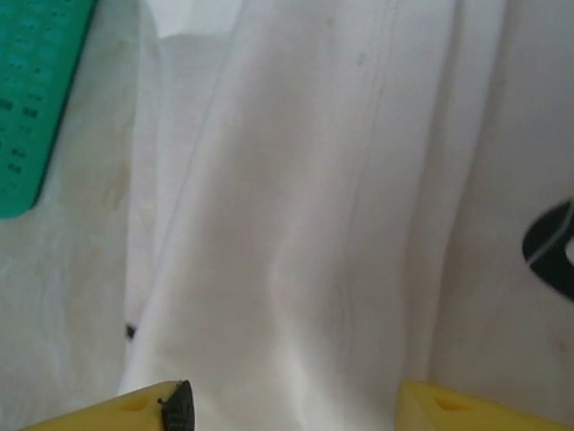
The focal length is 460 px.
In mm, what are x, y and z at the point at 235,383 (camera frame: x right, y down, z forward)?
(-16, 50, 136)

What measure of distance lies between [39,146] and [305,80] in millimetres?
189

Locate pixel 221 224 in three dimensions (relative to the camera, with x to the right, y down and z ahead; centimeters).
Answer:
(-2.0, 0.3, 13.7)

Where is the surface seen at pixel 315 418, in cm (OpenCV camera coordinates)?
(0.8, 5.5, 12.3)

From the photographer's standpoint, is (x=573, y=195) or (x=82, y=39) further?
(x=82, y=39)

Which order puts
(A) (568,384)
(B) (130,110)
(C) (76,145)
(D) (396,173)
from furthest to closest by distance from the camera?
(C) (76,145) > (B) (130,110) > (D) (396,173) > (A) (568,384)

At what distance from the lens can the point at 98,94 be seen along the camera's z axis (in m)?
0.247

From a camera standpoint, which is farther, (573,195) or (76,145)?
(76,145)

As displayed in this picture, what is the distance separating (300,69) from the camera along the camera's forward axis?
0.430 ft

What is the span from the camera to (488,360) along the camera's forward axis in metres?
0.109

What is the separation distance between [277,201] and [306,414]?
0.060m

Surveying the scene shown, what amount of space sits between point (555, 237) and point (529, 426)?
51mm

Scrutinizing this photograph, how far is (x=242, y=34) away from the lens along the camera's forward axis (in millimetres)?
133

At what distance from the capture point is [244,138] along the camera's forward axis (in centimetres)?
13.4

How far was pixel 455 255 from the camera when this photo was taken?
0.116 m

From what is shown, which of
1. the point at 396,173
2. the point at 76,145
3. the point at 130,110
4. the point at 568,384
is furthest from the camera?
the point at 76,145

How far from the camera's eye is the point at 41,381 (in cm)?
23.3

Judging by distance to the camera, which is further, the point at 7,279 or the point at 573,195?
the point at 7,279

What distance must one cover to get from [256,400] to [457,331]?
0.061 meters

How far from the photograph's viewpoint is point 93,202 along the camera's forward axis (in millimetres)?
231

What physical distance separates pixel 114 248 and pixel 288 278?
11.4cm

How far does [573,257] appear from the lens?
4.01 inches

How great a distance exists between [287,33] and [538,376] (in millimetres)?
108
